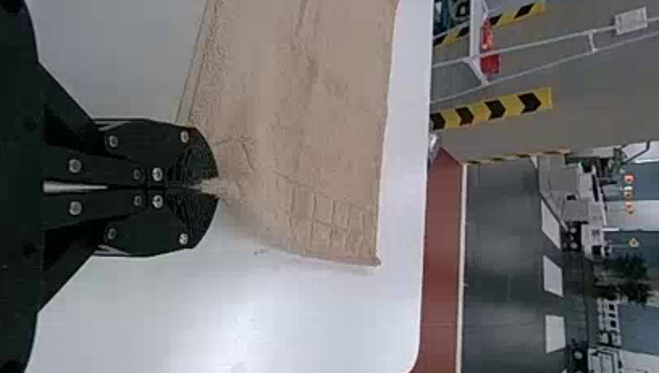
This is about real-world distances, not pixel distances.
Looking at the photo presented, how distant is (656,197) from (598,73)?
11389 mm

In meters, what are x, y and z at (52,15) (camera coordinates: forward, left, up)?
(0.213, 0.167, 0.103)

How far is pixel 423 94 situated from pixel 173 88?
1.456 ft

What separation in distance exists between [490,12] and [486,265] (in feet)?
7.494

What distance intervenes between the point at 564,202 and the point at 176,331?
840.4 cm

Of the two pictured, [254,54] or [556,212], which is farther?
[556,212]

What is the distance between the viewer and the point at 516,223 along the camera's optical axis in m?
4.409

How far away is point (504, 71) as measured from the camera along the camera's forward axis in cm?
210.8

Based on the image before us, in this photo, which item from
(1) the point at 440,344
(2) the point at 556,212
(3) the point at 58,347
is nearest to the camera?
(3) the point at 58,347

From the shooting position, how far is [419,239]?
54.3cm

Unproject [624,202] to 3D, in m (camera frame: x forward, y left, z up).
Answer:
(10.391, -8.972, -0.491)

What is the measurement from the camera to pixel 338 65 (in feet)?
1.375

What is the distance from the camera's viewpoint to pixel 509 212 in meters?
4.225

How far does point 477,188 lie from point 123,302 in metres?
3.522

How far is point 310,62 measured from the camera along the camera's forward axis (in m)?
0.383

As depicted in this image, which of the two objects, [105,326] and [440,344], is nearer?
[105,326]

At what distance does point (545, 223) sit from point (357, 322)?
22.060 feet

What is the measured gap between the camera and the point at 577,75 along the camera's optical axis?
1839 mm

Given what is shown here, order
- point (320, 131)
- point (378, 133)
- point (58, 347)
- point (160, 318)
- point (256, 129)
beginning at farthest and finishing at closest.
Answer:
point (378, 133)
point (320, 131)
point (256, 129)
point (160, 318)
point (58, 347)

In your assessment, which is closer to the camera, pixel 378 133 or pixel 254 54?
pixel 254 54

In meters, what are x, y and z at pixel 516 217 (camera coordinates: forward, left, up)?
(4.438, -2.398, -0.394)

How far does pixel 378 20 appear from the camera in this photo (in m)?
0.495

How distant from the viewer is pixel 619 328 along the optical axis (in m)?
10.421
